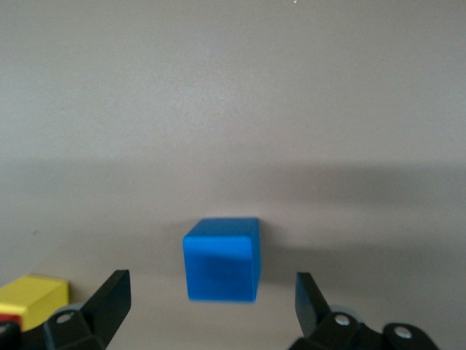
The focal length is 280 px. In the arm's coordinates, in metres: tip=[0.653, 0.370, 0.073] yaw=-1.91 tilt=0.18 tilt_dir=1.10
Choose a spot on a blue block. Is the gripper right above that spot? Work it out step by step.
Blue block: pixel (220, 247)
Going straight down, the gripper lands at: (226, 258)
Error right in the picture ≈ -0.004 m
Error up in the picture ≈ 0.007 m
Picture right, in the arm's axes = (cos(yaw), sin(yaw)) = (cos(-1.91), sin(-1.91)) = (-0.333, -0.943)
Picture up, in the arm's axes = (-sin(yaw), cos(yaw)) = (0.943, -0.333)
Move = error right × picture right + error up × picture up = -0.004 × (-0.333, -0.943) + 0.007 × (0.943, -0.333) = (0.008, 0.001) m
Target = tip + move = (0.653, 0.370) + (0.008, 0.001) = (0.661, 0.371) m
Distance to move = √(0.008² + 0.001²) = 0.008 m
Lined up (within 0.02 m)? 0.008 < 0.02, so yes
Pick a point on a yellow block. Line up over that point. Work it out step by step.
Yellow block: pixel (31, 298)
Going straight down, the gripper lands at: (226, 258)
Error right in the picture ≈ -0.182 m
Error up in the picture ≈ -0.055 m
Picture right, in the arm's axes = (cos(yaw), sin(yaw)) = (cos(-1.91), sin(-1.91)) = (-0.333, -0.943)
Picture up, in the arm's axes = (-sin(yaw), cos(yaw)) = (0.943, -0.333)
Move = error right × picture right + error up × picture up = -0.182 × (-0.333, -0.943) + (-0.055) × (0.943, -0.333) = (0.009, 0.190) m
Target = tip + move = (0.653, 0.370) + (0.009, 0.190) = (0.662, 0.560) m
Distance to move = √(0.009² + 0.190²) = 0.190 m
Lined up already (within 0.02 m)? 0.190 ≥ 0.02, so no
